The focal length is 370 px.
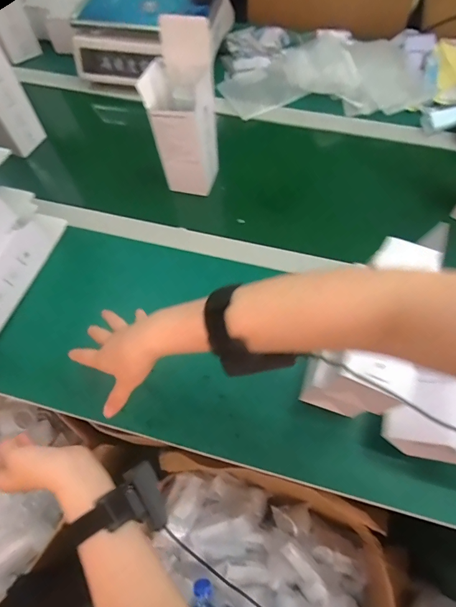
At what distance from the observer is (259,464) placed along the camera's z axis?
0.473 metres

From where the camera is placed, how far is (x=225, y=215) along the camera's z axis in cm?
93.5

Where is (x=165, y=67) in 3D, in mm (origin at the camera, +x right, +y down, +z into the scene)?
(-91, -342, 553)

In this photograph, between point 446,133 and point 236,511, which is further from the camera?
point 236,511

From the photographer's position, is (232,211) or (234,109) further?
(232,211)

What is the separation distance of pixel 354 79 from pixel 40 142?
62.5 cm

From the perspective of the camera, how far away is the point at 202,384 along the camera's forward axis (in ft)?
1.740

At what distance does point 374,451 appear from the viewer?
0.471m

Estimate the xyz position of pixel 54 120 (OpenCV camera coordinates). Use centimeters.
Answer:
(-46.9, -49.4, 102.9)

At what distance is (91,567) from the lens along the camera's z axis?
1.082ft

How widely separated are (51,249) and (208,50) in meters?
0.384

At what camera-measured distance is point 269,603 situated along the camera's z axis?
2.750 ft

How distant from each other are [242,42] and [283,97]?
200 millimetres

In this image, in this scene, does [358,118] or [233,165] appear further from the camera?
[233,165]

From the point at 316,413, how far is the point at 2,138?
0.738 meters

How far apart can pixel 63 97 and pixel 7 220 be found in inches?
24.07

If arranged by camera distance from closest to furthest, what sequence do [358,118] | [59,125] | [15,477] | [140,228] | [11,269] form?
[15,477] < [11,269] < [140,228] < [358,118] < [59,125]

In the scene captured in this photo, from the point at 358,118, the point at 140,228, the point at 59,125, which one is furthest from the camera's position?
the point at 59,125

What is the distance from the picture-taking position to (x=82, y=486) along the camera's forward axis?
37.0cm

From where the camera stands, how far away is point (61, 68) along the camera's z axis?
91.5 centimetres

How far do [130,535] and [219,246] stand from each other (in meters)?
0.440

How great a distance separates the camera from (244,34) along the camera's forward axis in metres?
0.874

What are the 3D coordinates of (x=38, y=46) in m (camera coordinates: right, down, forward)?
(-0.435, -0.591, 0.882)
